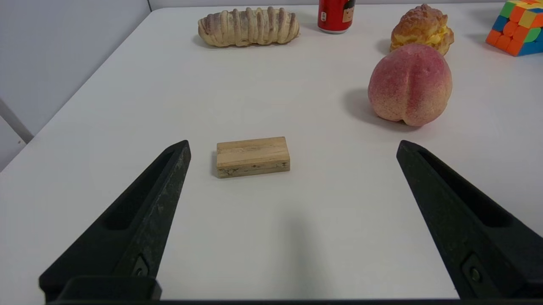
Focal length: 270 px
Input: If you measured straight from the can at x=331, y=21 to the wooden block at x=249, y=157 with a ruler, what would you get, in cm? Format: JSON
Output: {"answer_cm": 31.5}
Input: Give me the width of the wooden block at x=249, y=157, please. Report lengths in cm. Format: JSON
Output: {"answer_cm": 3.0}
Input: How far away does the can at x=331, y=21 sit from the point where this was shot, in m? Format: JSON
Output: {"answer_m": 0.433}
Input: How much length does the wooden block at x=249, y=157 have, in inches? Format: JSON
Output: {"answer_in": 2.4}
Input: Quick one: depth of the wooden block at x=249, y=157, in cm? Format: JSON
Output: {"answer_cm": 22.9}
